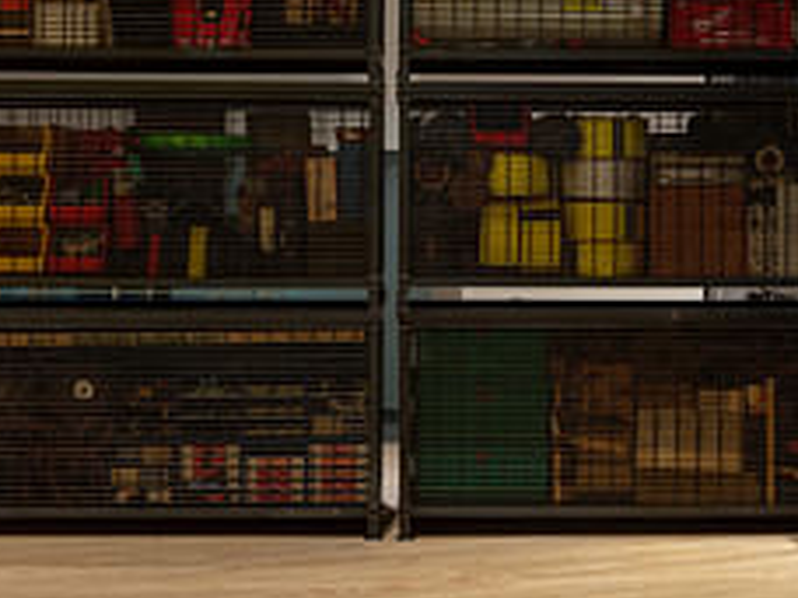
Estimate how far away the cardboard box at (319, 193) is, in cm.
477.0
